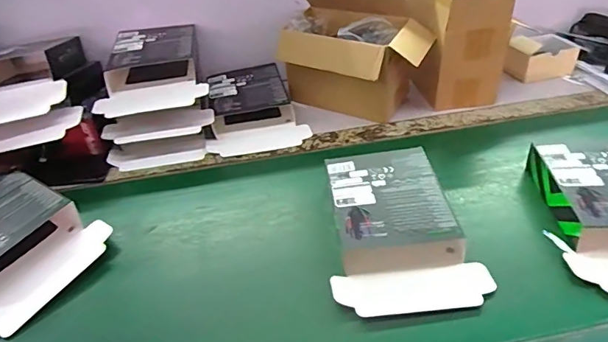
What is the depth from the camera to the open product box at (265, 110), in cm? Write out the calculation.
Edge pixels: (211, 128), (310, 128)
Real span across the view ≈ 20.3 cm
Span in the image = 310 - 211 = 99 px
Focal length ≈ 440 px
Depth = focal length · real span / span in the image = 440 · 20.3 / 99 = 90.2 cm
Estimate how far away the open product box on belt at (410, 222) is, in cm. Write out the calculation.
Edge pixels: (329, 282), (496, 284)
Real span across the view ≈ 23.3 cm
Span in the image = √((496 - 329)² + (284 - 282)²) = 167 px
Depth = focal length · real span / span in the image = 440 · 23.3 / 167 = 61.4 cm
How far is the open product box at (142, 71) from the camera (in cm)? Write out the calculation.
Edge pixels: (105, 85), (207, 85)
Real span across the view ≈ 19.5 cm
Span in the image = 207 - 105 = 102 px
Depth = focal length · real span / span in the image = 440 · 19.5 / 102 = 84.1 cm
